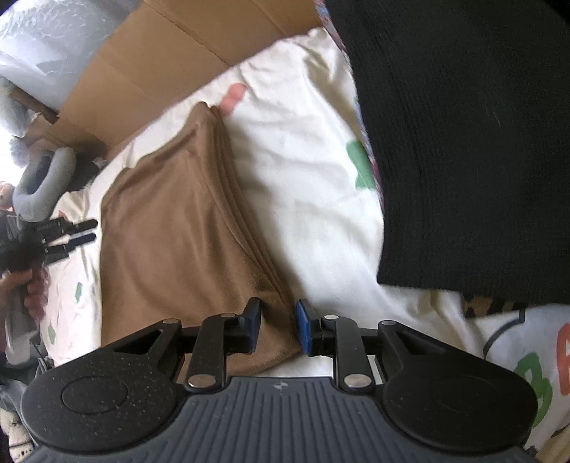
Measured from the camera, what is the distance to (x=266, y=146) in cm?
25.1

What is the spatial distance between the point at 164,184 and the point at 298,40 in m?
0.252

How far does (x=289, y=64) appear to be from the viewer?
274mm

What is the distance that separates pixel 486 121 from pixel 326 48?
0.783 ft

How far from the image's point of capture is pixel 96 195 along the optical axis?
49.8cm

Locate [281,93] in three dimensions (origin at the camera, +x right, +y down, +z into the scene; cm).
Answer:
(-0.3, -16.9, 26.8)

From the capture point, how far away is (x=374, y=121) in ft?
0.399

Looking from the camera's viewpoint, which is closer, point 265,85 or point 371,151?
point 371,151

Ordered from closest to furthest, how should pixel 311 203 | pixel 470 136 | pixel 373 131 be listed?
pixel 470 136 < pixel 373 131 < pixel 311 203

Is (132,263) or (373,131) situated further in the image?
(132,263)

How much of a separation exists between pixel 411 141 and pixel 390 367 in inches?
3.99

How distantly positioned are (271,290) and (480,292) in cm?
11.8

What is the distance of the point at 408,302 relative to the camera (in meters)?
0.133

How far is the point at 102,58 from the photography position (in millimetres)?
347

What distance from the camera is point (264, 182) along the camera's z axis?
235 mm

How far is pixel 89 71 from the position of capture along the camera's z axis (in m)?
0.371

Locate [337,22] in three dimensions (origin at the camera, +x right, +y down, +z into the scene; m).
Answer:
(0.033, -0.138, 0.122)

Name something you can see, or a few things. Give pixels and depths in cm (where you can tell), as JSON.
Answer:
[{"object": "bed", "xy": [314, 221], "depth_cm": 19.3}, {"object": "dark cloth", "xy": [463, 142], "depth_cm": 9.6}, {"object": "garment", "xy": [178, 228]}]
